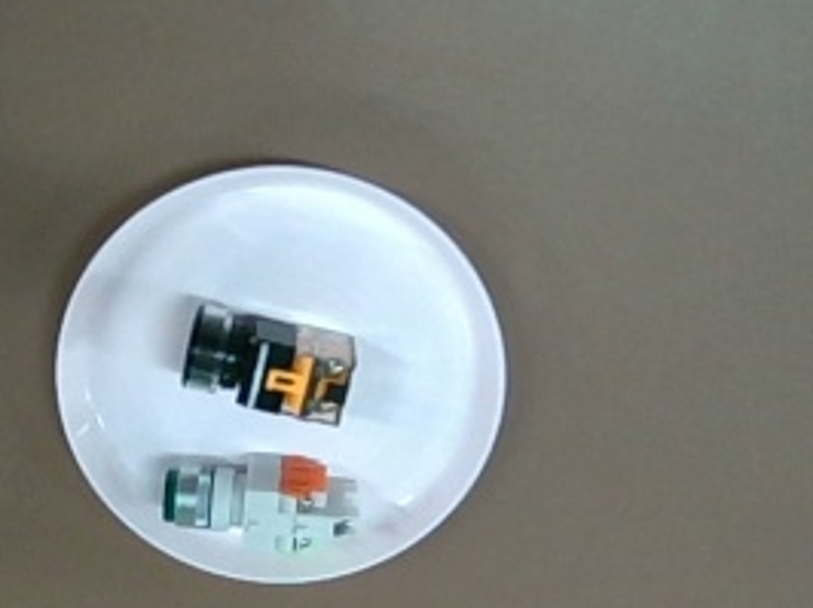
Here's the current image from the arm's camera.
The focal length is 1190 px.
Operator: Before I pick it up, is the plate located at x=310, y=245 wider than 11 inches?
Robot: no
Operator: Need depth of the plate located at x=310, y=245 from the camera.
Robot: 18.7 inches
